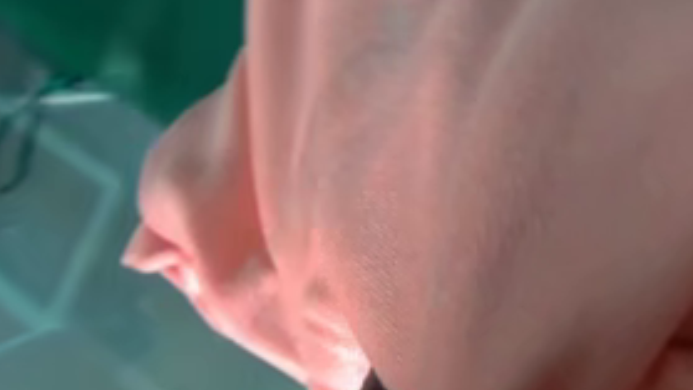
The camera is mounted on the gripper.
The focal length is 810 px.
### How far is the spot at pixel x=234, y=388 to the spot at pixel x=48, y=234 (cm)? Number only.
10

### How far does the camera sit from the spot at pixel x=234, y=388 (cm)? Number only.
32

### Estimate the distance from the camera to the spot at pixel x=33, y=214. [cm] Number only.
36

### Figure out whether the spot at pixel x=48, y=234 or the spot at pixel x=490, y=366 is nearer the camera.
spot at pixel x=490, y=366

